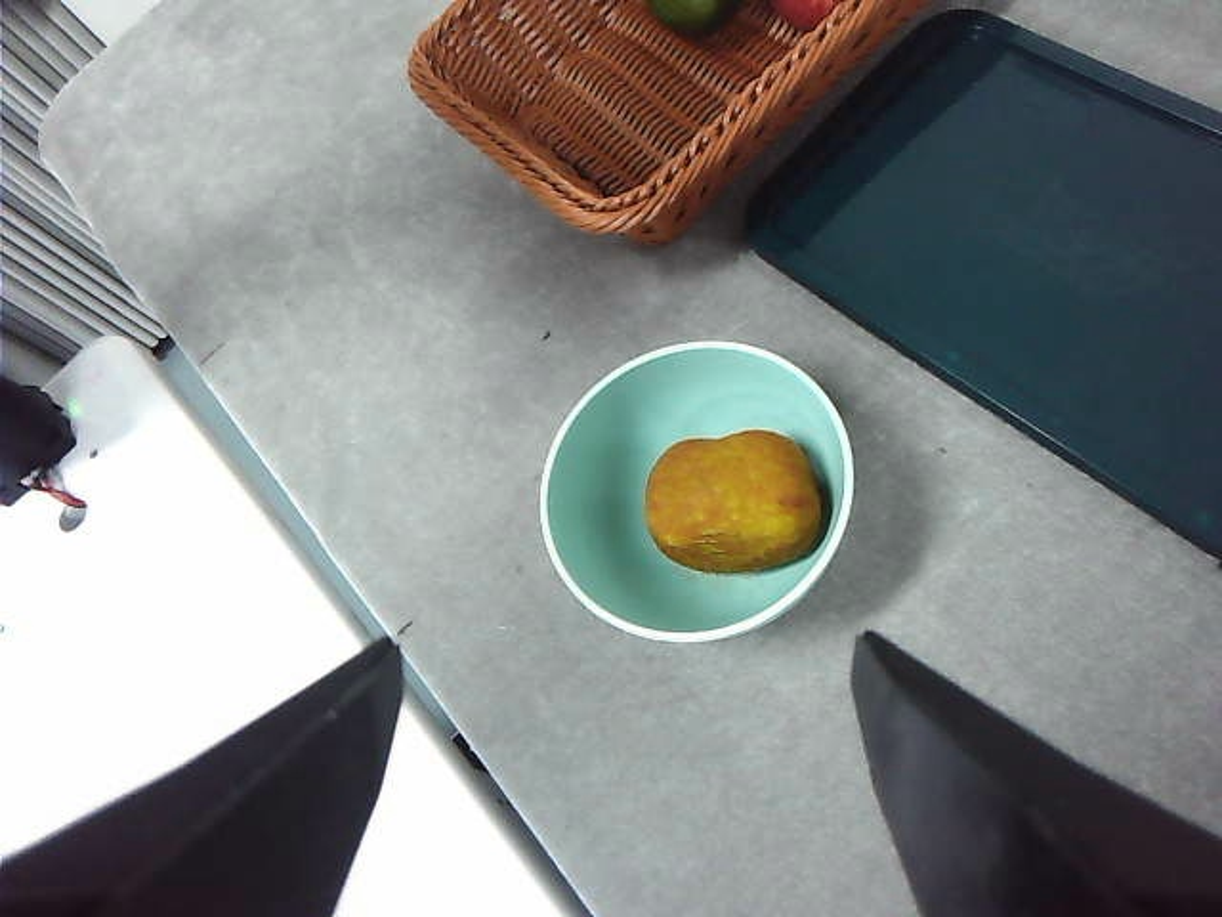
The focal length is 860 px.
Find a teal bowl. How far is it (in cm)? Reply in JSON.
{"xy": [676, 392], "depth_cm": 36.6}
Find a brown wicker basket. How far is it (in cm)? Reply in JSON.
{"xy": [625, 119], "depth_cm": 46.3}
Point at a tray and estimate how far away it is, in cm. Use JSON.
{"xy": [1003, 205], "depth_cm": 38.3}
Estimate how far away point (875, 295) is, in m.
0.386
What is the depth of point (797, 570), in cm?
34.9
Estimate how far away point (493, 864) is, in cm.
34.5
